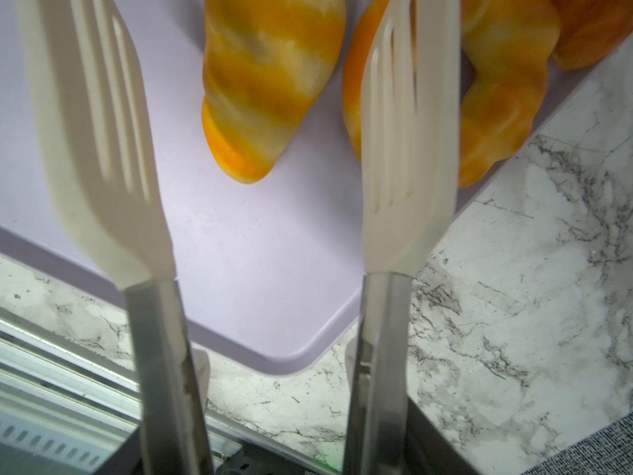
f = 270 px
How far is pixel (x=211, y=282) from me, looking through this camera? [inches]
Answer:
7.0
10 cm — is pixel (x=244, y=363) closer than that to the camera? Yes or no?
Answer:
no
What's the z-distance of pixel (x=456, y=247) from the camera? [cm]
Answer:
20.8
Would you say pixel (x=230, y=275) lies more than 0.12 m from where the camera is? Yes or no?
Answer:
yes
